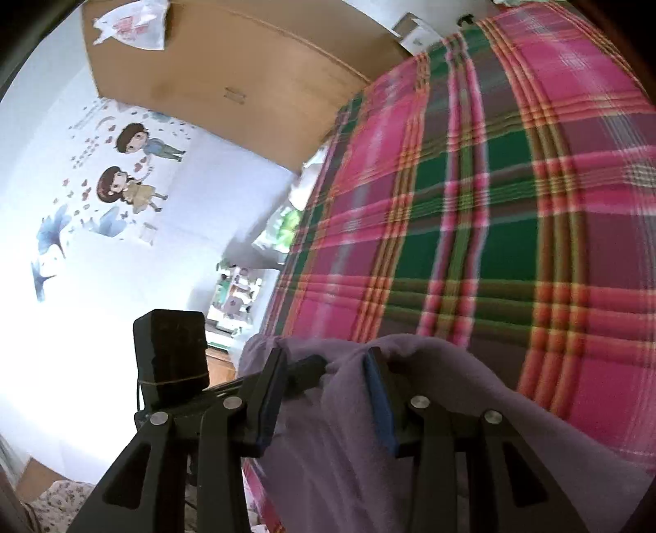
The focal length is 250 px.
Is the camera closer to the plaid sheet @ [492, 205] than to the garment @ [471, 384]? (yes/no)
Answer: No
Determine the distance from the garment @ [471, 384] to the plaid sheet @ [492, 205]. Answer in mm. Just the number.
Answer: 108
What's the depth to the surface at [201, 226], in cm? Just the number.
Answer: 118.1
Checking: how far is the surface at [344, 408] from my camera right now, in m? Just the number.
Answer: 0.117
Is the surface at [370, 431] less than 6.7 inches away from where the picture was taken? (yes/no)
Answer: Yes
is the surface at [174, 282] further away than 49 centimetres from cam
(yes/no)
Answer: Yes
